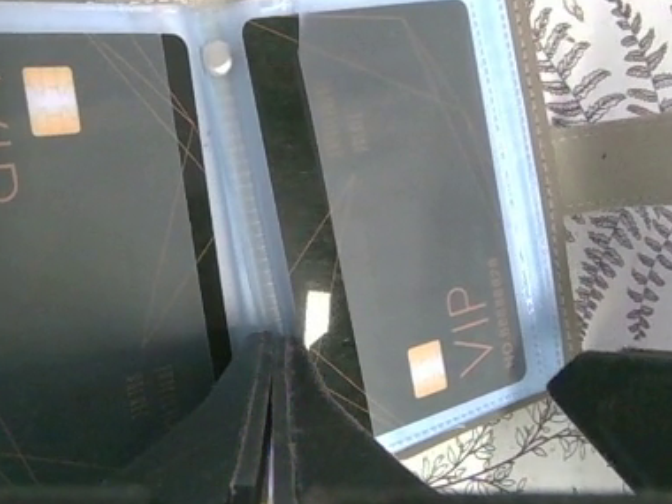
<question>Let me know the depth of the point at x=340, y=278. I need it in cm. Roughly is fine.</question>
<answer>Approx. 15 centimetres.</answer>
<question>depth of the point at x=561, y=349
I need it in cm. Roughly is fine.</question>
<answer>Approx. 18 centimetres.</answer>
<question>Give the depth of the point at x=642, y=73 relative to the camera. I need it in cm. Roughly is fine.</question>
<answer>Approx. 21 centimetres.</answer>
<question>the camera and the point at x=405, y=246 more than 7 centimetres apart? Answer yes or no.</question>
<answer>Yes.</answer>
